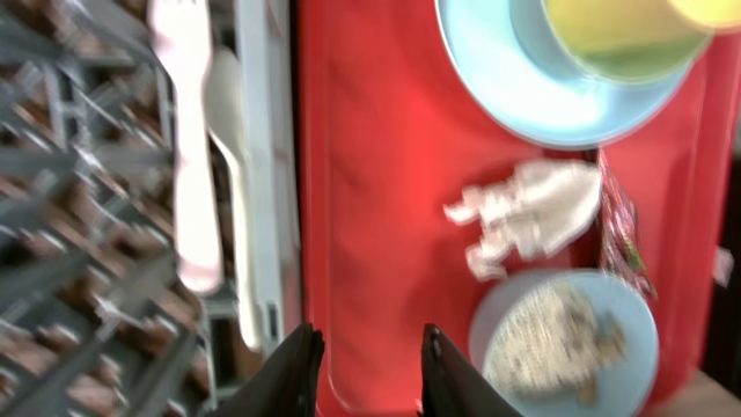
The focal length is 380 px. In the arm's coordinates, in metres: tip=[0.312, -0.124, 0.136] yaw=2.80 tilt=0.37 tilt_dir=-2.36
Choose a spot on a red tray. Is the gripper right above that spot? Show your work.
Red tray: pixel (402, 140)
Spot straight below the gripper: (331, 235)
Offset right in the picture ≈ 0.045 m
Offset up in the picture ≈ 0.059 m
Picture right, in the arm's axes = (cos(yaw), sin(yaw)) = (cos(2.80), sin(2.80)) = (-0.942, 0.335)
Picture up, in the arm's axes = (-sin(yaw), cos(yaw)) = (-0.335, -0.942)
Move = offset right × picture right + offset up × picture up = 0.045 × (-0.942, 0.335) + 0.059 × (-0.335, -0.942) = (-0.062, -0.041) m
Goal = tip + move = (0.312, -0.124) + (-0.062, -0.041) = (0.250, -0.165) m
Distance to move = √((-0.062)² + (-0.041)²) = 0.074 m
Lined up (within 0.02 m)? 0.074 ≥ 0.02, so no
